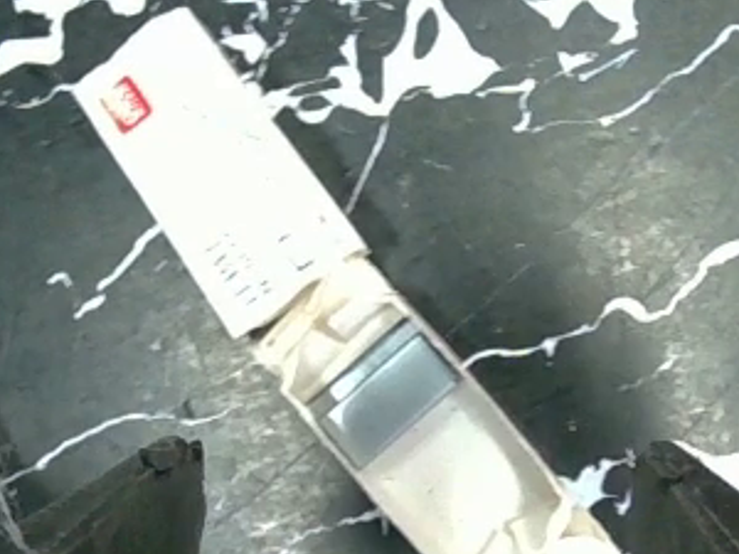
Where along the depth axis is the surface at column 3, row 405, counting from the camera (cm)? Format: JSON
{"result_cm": 22.2}
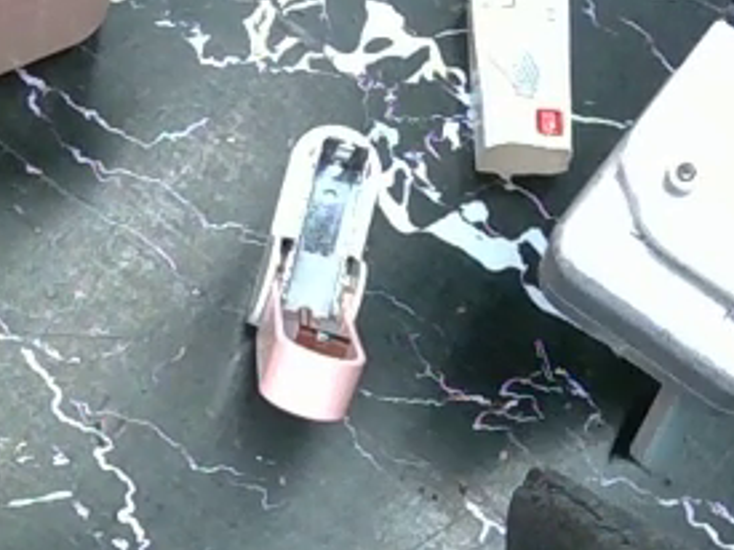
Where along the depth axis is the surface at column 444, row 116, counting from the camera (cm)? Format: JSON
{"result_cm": 36.4}
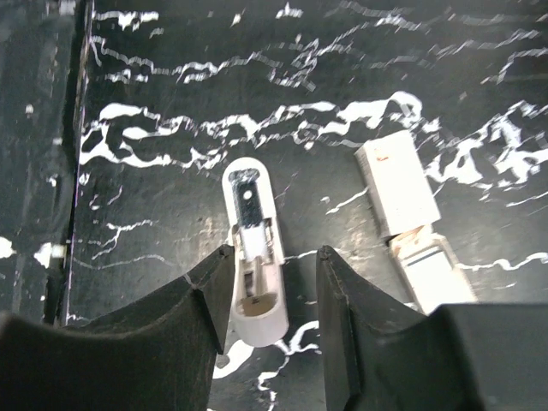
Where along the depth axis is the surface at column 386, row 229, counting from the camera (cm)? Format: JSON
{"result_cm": 20.9}
